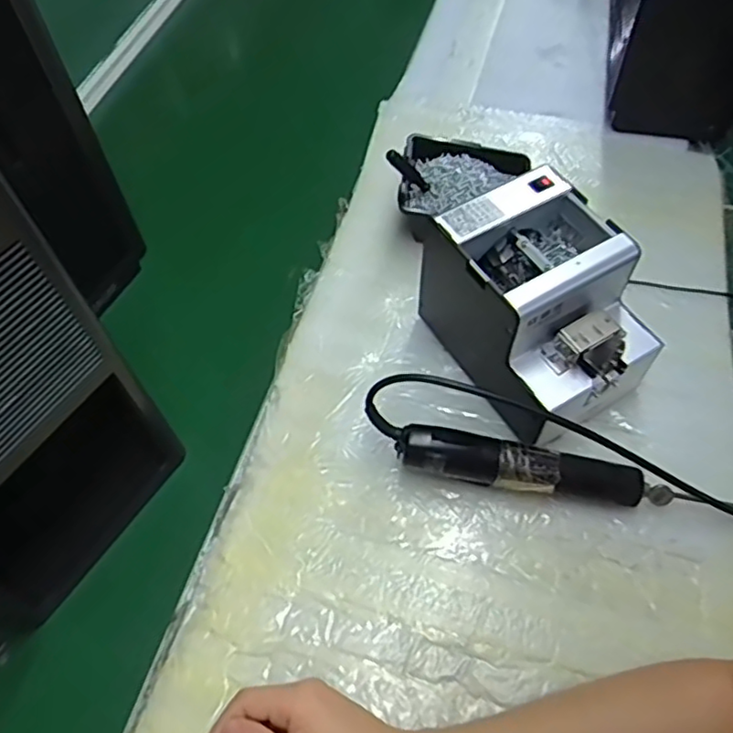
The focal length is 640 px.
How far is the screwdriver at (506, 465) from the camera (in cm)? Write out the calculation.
Edge pixels: (396, 443), (643, 495)
Real size parallel to the image plane: about 21.1 cm
Size in pixels = sqrt((643 - 396)^2 + (495 - 443)^2) = 252 px
Depth = focal length * real size / size in pixels = 640 * 21.1 / 252 = 53.6 cm
